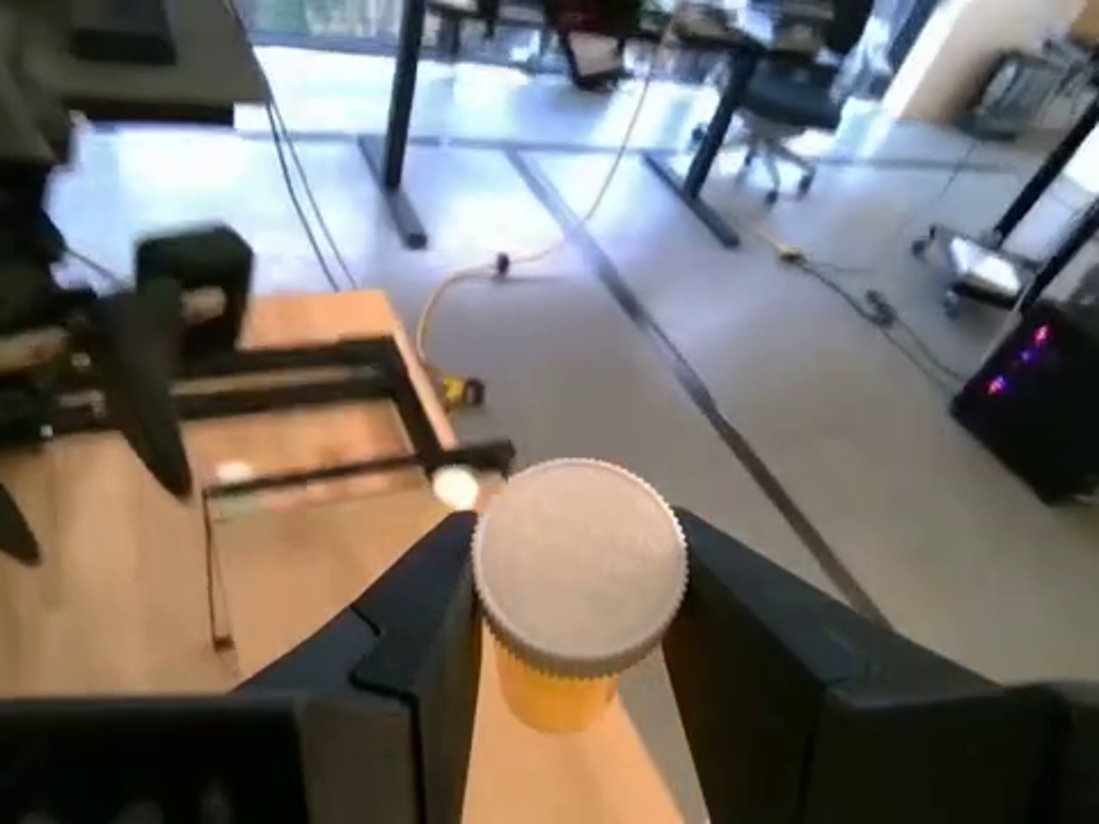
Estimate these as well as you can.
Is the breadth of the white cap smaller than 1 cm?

nope

